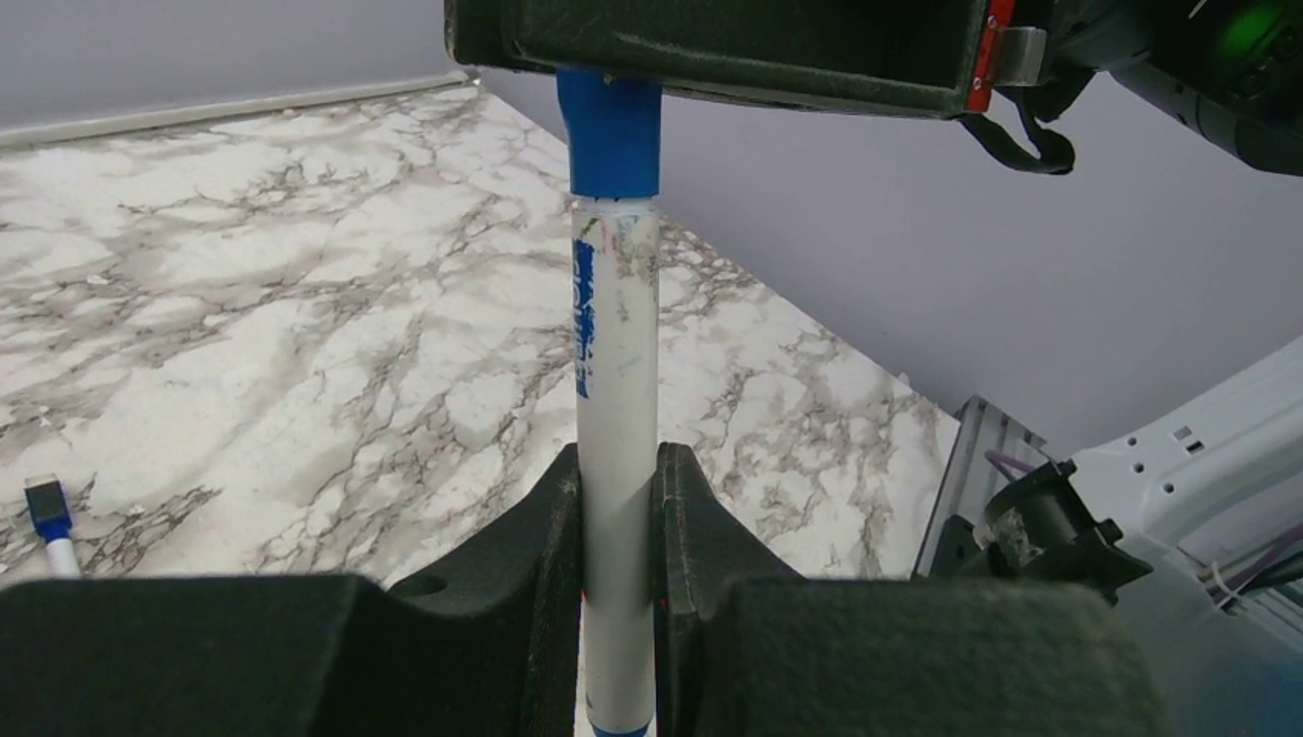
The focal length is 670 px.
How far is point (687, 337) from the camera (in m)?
0.632
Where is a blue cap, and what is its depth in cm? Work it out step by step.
Position in the image: (610, 138)
Edges: (567, 134), (659, 134)
Size in the image = 659 - 567 = 92 px
Real size ≈ 1.5 cm
Depth = focal length · real size / size in the image = 670 · 1.5 / 92 = 10.9 cm
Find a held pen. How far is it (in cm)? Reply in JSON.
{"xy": [618, 353], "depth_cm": 11.5}
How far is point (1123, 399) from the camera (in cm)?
66.7
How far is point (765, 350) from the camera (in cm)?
66.6
